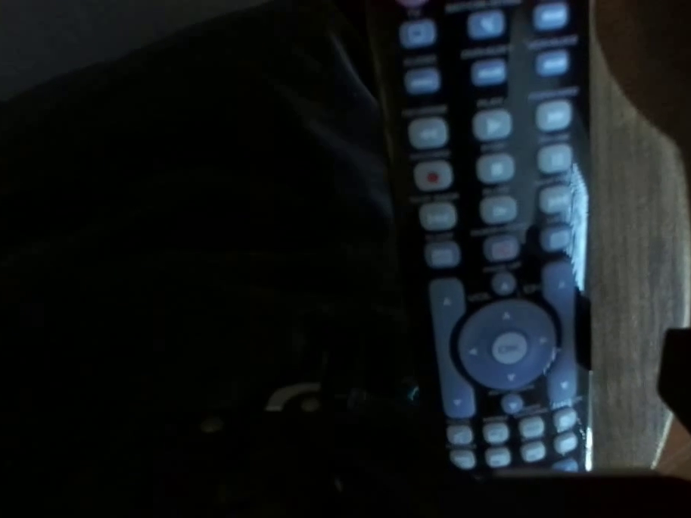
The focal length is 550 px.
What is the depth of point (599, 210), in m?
0.16
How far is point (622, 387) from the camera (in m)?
0.19
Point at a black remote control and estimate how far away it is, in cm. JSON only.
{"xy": [479, 59], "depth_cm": 12.0}
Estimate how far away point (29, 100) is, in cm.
28.2
